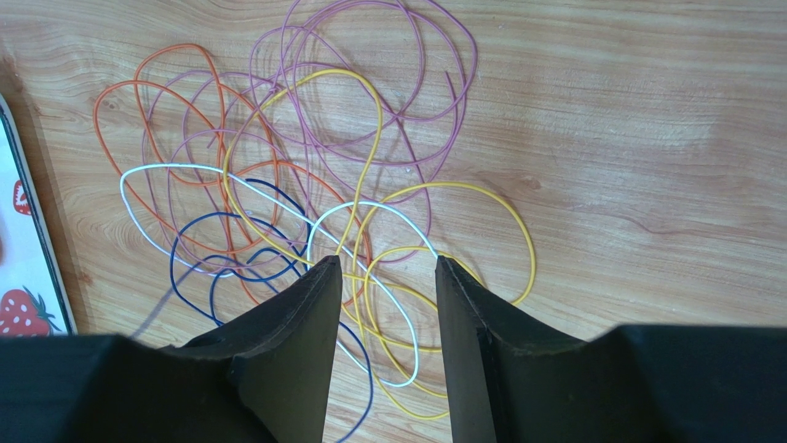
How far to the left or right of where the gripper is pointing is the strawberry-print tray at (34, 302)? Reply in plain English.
Best guess: 33.7 centimeters to the left.
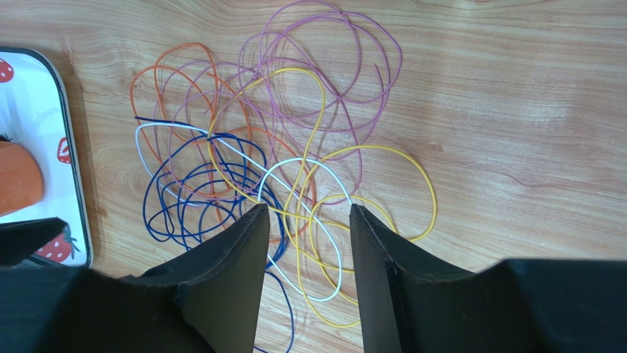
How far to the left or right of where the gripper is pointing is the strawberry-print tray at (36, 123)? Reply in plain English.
Best guess: 31.9 centimeters to the left.
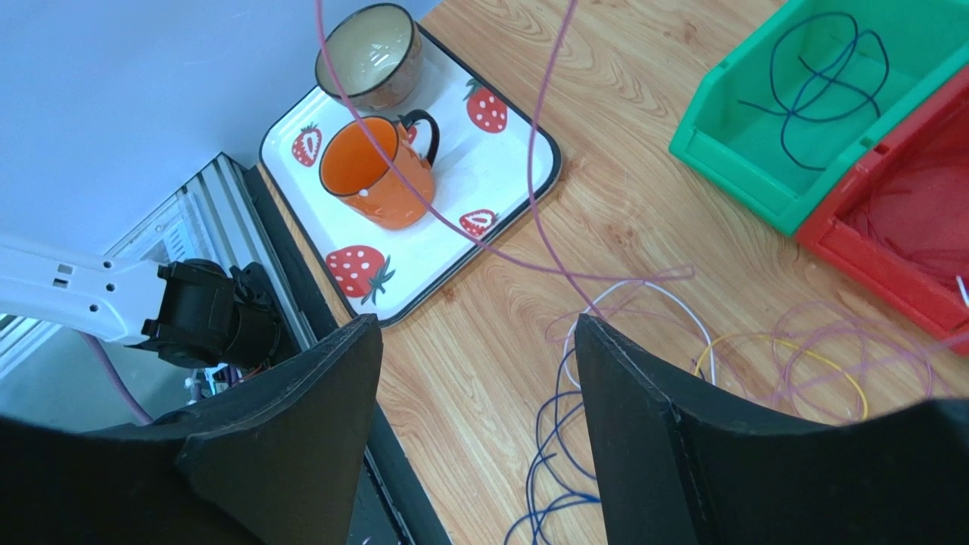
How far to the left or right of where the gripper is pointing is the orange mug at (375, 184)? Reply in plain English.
Best guess: 9.3 centimeters to the left.
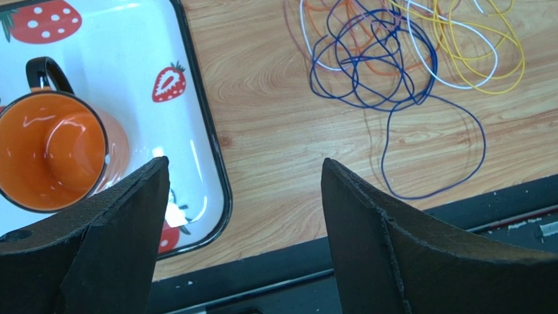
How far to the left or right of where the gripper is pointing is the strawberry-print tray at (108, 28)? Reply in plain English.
Best guess: 13.8 centimeters to the left.
